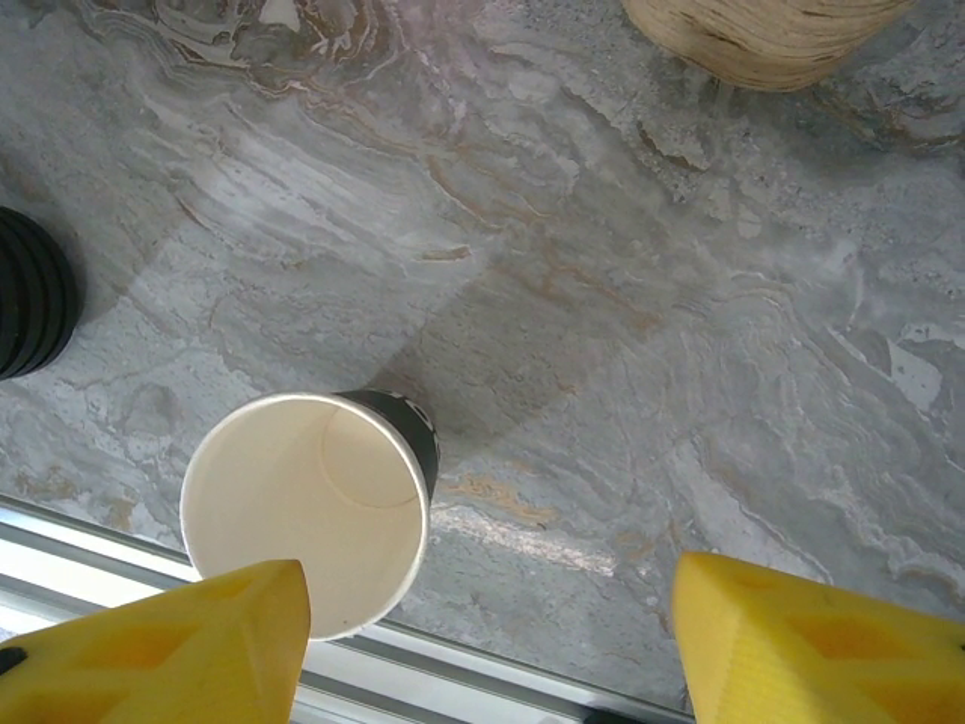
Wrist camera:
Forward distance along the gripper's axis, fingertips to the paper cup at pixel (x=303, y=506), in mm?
Looks like 150 millimeters.

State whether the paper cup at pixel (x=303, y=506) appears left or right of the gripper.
The paper cup at pixel (x=303, y=506)? left.

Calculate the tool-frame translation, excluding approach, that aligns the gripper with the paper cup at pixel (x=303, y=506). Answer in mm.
You'd move 84 millimeters left and 105 millimeters down.

